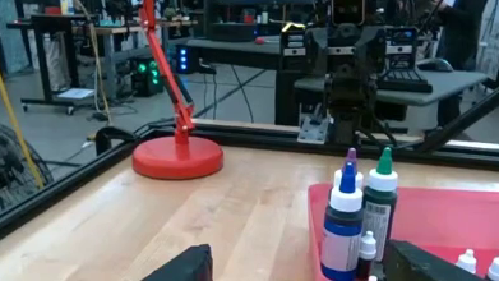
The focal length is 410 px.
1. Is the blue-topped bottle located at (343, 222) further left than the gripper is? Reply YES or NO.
NO
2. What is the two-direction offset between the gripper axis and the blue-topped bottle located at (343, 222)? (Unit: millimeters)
right by 65 millimetres and down by 103 millimetres
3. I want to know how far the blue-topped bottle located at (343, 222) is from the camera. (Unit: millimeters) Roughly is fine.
363 millimetres
